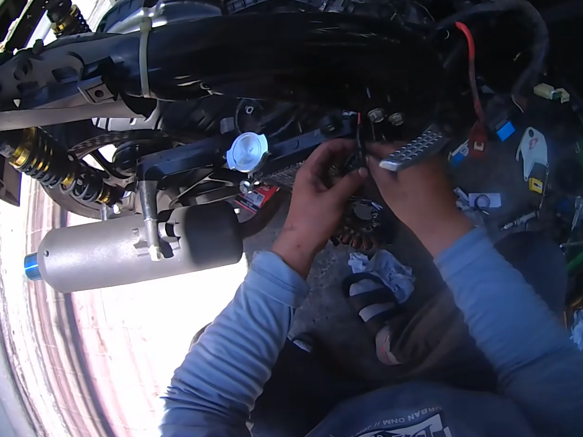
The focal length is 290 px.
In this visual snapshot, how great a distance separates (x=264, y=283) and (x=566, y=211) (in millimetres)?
898

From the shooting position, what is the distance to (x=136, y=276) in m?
0.400

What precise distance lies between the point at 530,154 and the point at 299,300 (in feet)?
2.639

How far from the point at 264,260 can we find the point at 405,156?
18.6cm

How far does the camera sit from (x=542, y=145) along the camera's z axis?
2.022ft

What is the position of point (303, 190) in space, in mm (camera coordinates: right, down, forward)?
(14, -32, 327)

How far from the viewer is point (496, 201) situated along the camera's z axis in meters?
0.647

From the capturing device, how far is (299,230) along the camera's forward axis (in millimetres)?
318

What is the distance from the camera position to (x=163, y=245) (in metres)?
0.400

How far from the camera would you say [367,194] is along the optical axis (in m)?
0.380

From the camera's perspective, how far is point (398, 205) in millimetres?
308

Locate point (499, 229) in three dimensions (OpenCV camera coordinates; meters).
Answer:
(0.562, 0.043, 0.637)

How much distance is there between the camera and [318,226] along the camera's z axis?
0.317m

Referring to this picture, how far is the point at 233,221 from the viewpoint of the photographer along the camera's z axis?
462mm

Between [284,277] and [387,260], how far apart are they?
468 mm

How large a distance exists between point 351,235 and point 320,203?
0.404 ft

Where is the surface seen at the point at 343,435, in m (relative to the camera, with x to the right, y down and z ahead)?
(0.036, 0.219, 0.224)
